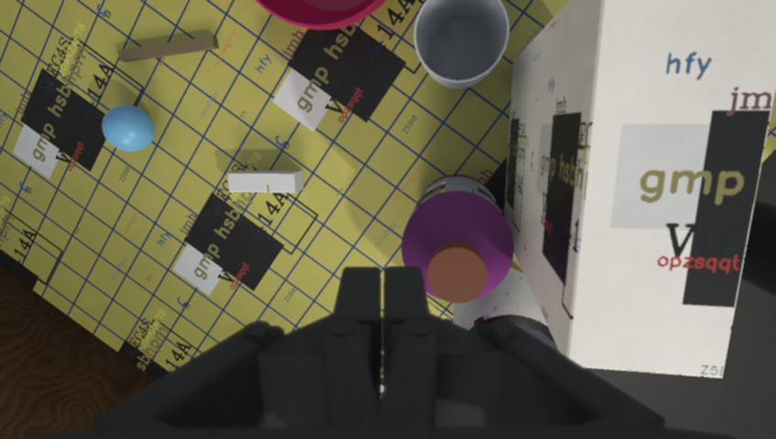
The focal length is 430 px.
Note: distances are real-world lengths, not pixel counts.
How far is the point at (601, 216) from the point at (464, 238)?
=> 3.7 inches.
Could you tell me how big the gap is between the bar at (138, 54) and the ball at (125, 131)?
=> 1.6 inches.
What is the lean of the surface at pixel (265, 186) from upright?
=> 90°.
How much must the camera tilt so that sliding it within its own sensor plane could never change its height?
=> 15°.
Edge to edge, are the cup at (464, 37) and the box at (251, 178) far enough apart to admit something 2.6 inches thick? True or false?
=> True.
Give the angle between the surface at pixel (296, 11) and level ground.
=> 58°.
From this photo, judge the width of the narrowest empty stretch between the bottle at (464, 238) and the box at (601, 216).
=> 0.2 inches.
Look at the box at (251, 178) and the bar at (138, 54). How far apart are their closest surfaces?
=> 4.1 inches.
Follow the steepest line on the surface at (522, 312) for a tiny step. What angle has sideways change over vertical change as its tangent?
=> 1°.
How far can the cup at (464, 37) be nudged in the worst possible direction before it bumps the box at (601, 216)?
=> 0.5 inches.
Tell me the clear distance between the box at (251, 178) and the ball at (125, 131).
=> 3.0 inches.
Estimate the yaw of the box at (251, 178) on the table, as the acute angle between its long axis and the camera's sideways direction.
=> 1°.
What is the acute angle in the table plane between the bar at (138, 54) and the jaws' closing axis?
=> 6°.
